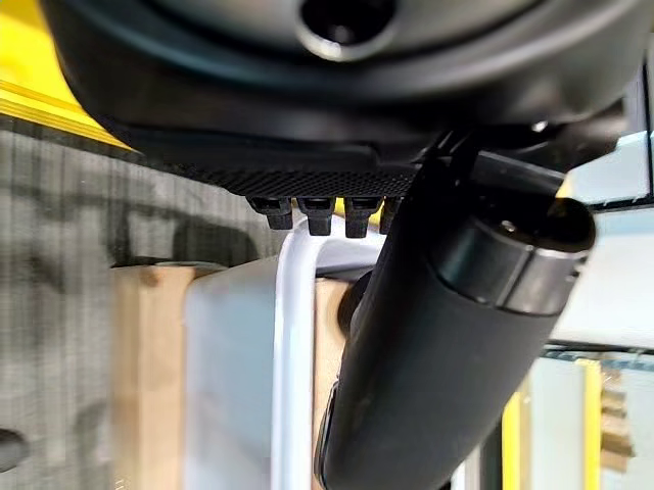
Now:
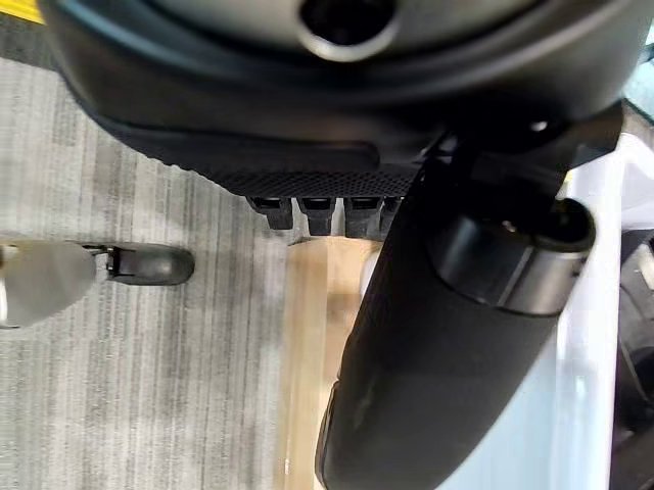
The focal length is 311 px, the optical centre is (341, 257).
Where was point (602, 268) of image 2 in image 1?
[283, 324]
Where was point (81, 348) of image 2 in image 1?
out of view
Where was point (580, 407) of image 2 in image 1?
[275, 417]
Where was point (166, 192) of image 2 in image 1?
out of view
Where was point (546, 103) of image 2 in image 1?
on the gripper
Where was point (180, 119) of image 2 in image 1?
on the gripper
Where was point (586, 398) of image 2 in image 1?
[277, 411]
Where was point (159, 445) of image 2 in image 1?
out of view
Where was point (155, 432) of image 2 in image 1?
out of view
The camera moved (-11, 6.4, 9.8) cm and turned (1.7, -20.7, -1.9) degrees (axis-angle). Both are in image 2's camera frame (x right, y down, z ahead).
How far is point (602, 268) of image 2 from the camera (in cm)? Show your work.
Match in image 1: (283, 324)
Lens distortion: small
Without the rotation = (283, 324) rotated by (-1.7, 20.7, 1.9) degrees = (394, 334)
Disparity in x = 394 − 602 = -208 px
Pixels from centre = 394 − 341 = 53 px
Depth = (focal length × move right − pixels from centre × move ahead) / disparity = (311 × (-11) − 53 × 9.8) / (-208) = (-3421 − 519.4) / (-208) = -3940.4 / (-208) = 18.9 cm
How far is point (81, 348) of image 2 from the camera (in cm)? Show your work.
Match in image 1: out of view, so can't triangulate
Depth by eye ≈ 49.4 cm
